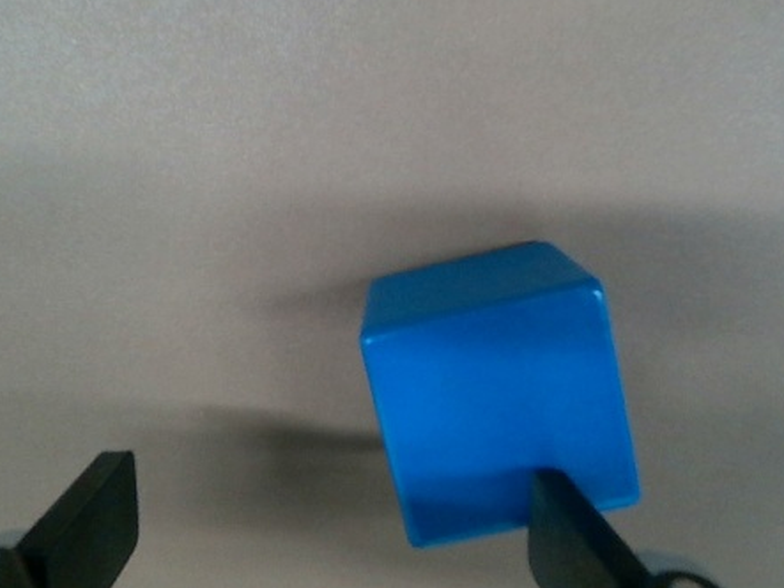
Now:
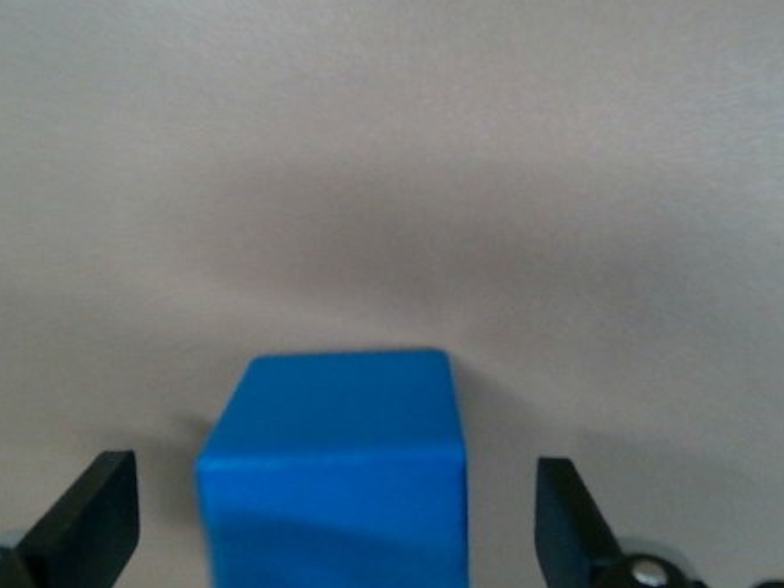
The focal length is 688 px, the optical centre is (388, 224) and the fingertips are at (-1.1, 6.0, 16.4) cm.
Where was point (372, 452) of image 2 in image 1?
[514, 304]
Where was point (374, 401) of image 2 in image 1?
[498, 279]
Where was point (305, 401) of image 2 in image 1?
[435, 292]
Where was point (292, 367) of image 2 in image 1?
[409, 277]
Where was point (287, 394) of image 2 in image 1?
[416, 293]
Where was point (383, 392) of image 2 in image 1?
[503, 274]
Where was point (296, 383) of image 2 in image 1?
[420, 286]
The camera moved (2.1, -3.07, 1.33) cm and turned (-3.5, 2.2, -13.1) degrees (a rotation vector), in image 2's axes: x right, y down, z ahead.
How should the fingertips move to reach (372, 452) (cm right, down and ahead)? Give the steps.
In image 1: (514, 304)
Lens distortion: small
Corrected for the turn = (514, 304) rotated by (3.5, -2.2, 13.1) degrees = (470, 285)
Parallax in y = 285 - 452 = -167 px
Pixels from centre = 285 - 224 = 61 px
Depth = (focal length × move down - pixels from centre × move ahead) / parallax = (688 × (-3.07) - 61 × 1.33) / (-167) = (-2112.16 - 81.13) / (-167) = -2193.29 / (-167) = 13.1 cm
Right of the camera = (x - centre x) × depth / focal length = (372 - 388) × 13.1 / 688 = -0.3 cm
Down from the camera = (y - centre y) × depth / focal length = (452 - 224) × 13.1 / 688 = 4.3 cm
From the fingertips = (right, down, depth) - fingertips = (-0.3, 4.3, 13.1) - (-1.1, 6.0, 16.4) = (0.8, -1.7, -3.3) cm
Would closing now pinch that exact spot? no
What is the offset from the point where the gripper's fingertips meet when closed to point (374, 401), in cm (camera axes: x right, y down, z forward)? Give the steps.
In image 1: (498, 279)
Lens distortion: small
Corrected for the turn = (498, 279) rotated by (3.5, -2.2, 13.1) degrees = (460, 257)
Parallax in y = 257 - 401 = -144 px
Pixels from centre = 257 - 224 = 33 px
Depth = (focal length × move down - pixels from centre × move ahead) / parallax = (688 × (-3.07) - 33 × 1.33) / (-144) = (-2112.16 - 43.89) / (-144) = -2156.05 / (-144) = 15.0 cm
Right of the camera = (x - centre x) × depth / focal length = (374 - 388) × 15.0 / 688 = -0.3 cm
Down from the camera = (y - centre y) × depth / focal length = (401 - 224) × 15.0 / 688 = 3.9 cm
From the fingertips = (right, down, depth) - fingertips = (-0.3, 3.9, 15.0) - (-1.1, 6.0, 16.4) = (0.8, -2.1, -1.4) cm
Would closing now pinch that exact spot? no
